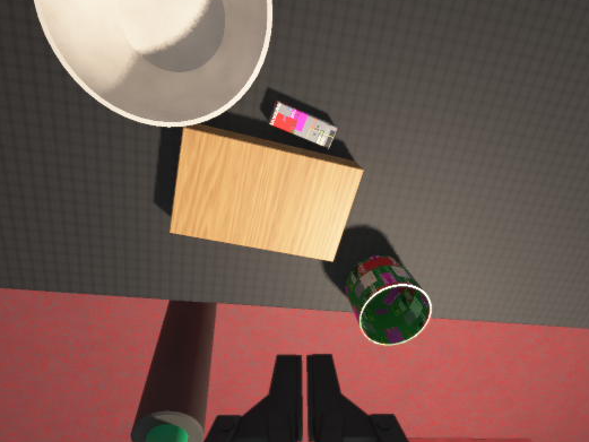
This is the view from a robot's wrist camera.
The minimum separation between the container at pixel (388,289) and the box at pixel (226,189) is 0.040 metres.
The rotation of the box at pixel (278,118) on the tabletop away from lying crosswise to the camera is 23 deg.
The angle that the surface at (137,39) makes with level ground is 0 deg.
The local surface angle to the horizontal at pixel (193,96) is 62 deg.
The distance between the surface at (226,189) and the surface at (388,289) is 0.223 metres.
